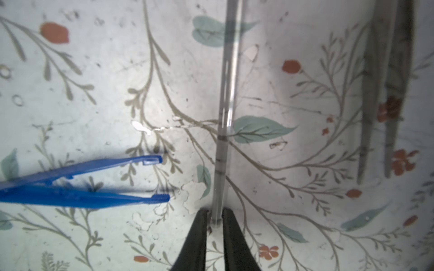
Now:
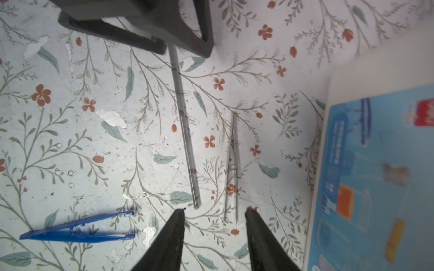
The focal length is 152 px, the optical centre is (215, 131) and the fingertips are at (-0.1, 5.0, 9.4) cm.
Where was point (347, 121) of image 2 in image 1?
out of view
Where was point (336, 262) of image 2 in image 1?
out of view
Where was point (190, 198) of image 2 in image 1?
[277, 132]
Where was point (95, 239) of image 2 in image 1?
[100, 202]
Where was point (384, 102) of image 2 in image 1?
out of view
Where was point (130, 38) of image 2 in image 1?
out of view
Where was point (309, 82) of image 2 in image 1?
out of view
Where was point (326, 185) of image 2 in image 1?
out of view
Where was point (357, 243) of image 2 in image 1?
out of view
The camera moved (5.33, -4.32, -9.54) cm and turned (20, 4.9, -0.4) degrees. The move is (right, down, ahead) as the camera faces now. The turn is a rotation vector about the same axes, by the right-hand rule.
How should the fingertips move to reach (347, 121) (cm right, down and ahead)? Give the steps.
Match in image 1: out of view, so can't triangulate
Depth ~ 14.3 cm
Right of the camera = (x - centre x) * depth / focal length = (347 - 215) * 14.3 / 152 = 12.4 cm
Down from the camera = (y - centre y) * depth / focal length = (121 - 131) * 14.3 / 152 = -0.9 cm
Offset = (right, down, depth) - fingertips = (12.4, -0.9, 14.3) - (-0.1, 5.0, 9.4) = (12.5, -5.9, 4.9) cm
Would the fingertips close on that exact spot? no
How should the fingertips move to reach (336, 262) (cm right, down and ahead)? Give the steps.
Match in image 1: out of view, so can't triangulate
Depth ~ 13.5 cm
Right of the camera ~ 10.8 cm
Down from the camera ~ 11.0 cm
Offset = (right, down, depth) - fingertips = (10.8, 11.0, 13.5) - (-0.1, 5.0, 9.4) = (10.9, 6.0, 4.1) cm
Would the fingertips close on that exact spot? no
